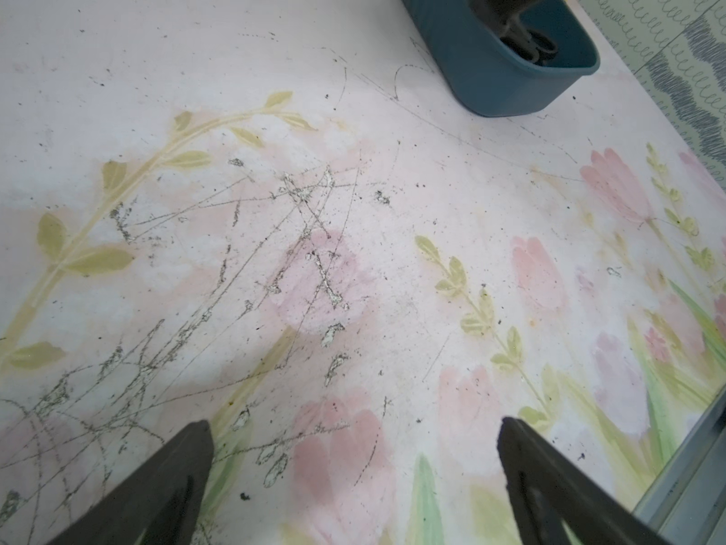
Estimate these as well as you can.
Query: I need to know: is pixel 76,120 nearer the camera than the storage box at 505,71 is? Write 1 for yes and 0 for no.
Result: 1
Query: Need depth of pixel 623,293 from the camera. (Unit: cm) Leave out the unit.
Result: 30.6
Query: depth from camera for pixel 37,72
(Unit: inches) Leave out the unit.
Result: 7.2
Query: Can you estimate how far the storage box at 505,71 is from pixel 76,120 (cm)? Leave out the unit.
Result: 32.5
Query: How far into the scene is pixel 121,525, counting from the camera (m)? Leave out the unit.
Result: 0.061
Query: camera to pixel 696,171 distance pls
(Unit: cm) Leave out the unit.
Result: 46.3
